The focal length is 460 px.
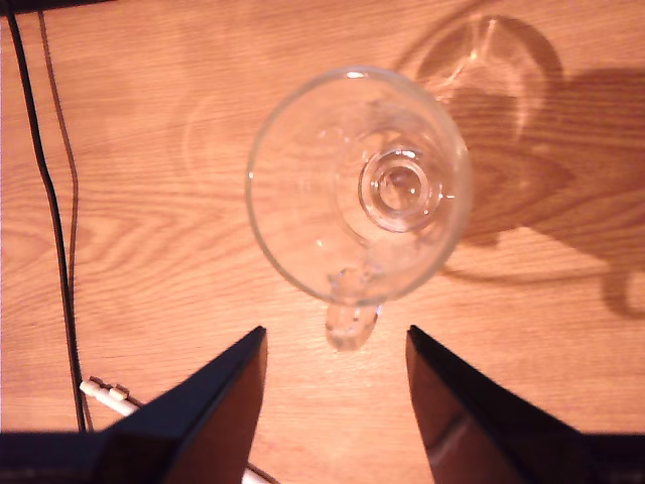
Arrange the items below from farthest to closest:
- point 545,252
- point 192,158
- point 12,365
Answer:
point 12,365, point 192,158, point 545,252

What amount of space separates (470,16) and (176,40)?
0.162 metres

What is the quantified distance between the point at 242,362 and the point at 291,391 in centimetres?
16.9

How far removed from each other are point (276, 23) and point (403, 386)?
206 mm

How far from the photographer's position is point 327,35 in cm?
23.9

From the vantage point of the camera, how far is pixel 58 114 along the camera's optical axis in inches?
11.64

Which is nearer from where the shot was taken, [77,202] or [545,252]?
[545,252]

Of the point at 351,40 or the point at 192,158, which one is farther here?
the point at 192,158

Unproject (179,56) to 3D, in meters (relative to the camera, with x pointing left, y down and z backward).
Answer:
(0.086, -0.107, -0.266)

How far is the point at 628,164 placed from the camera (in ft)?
0.668

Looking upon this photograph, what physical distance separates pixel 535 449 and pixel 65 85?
32.6 cm

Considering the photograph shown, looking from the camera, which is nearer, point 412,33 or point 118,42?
point 412,33

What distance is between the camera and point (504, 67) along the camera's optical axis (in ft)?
0.707

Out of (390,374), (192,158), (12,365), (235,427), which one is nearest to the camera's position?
(235,427)

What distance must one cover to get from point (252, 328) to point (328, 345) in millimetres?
47

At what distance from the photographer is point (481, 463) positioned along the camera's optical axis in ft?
0.274

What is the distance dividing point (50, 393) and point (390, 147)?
286 millimetres

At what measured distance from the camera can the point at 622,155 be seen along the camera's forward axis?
204 millimetres

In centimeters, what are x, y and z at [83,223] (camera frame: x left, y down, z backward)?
(15.9, -1.2, -29.8)

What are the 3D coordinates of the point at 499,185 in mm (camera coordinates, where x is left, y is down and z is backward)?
(-82, -27, -220)

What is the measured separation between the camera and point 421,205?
0.752 feet

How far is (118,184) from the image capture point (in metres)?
0.287

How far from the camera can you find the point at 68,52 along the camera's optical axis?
0.289 metres
